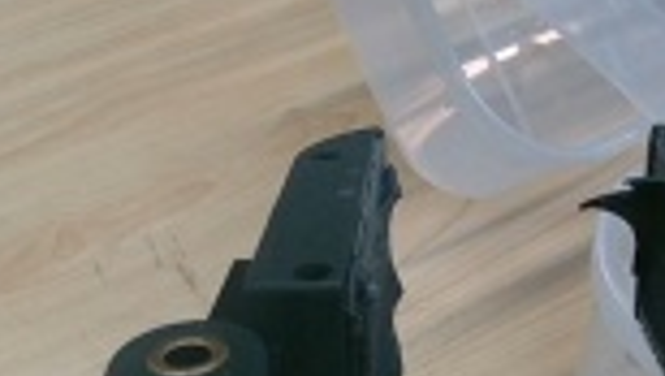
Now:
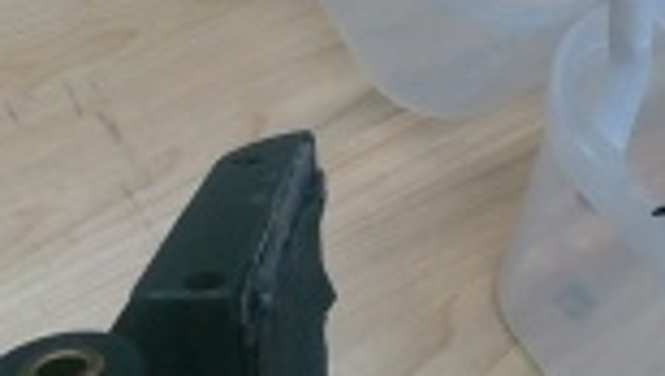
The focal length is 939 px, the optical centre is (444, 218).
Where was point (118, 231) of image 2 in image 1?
out of view
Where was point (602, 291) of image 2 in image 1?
out of view
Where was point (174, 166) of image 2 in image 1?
hidden
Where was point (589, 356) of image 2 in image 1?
out of view
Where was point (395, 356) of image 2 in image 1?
out of view
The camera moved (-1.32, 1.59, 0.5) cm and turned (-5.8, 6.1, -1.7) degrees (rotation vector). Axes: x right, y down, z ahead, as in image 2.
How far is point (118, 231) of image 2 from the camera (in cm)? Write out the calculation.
Match in image 1: out of view, so can't triangulate
Depth by eye ≈ 29.9 cm
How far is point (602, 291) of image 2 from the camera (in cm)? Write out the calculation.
Match in image 1: out of view, so can't triangulate
Depth by eye ≈ 25.4 cm
